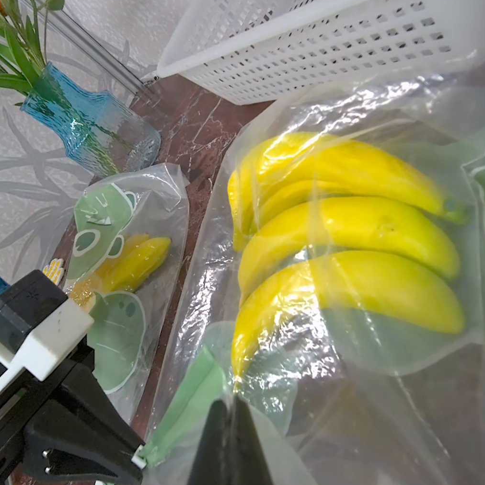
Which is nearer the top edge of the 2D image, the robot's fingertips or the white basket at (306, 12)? The white basket at (306, 12)
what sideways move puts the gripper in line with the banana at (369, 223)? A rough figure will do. 0.08 m to the right
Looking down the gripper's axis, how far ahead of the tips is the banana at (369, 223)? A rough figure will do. ~0.10 m
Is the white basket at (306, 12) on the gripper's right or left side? Right
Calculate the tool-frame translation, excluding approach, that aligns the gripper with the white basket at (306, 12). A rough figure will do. 0.05 m to the right, 0.11 m up
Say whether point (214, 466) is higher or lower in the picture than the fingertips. Lower
